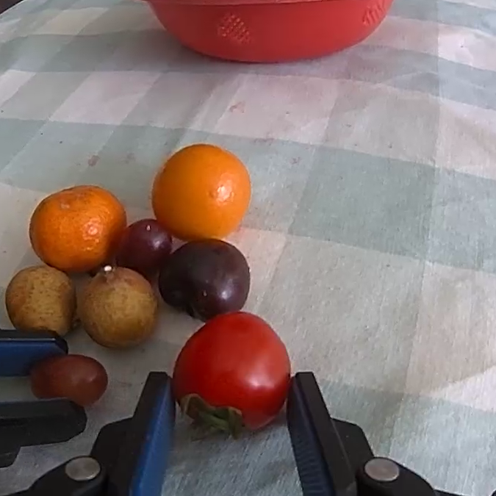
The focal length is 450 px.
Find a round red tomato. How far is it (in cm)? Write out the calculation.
Position in the image: (231, 370)
Edge pixels: (214, 428), (252, 314)
Size in pixels = √((252 − 214)² + (428 − 314)²) = 120 px
True size ≈ 3.2 cm
Depth = focal length × true size / size in pixels = 450 × 3.2 / 120 = 12.0 cm
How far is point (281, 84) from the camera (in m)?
0.227
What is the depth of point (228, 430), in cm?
11.2
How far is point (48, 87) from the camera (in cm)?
26.9
